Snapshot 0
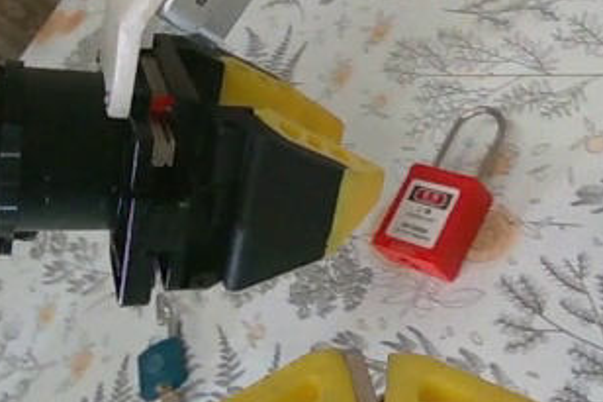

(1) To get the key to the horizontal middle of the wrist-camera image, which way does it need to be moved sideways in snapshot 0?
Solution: Right.
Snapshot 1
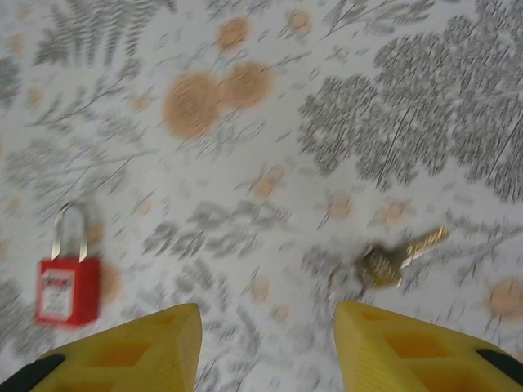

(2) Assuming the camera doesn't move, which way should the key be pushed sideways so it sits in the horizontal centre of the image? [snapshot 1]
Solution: Left.
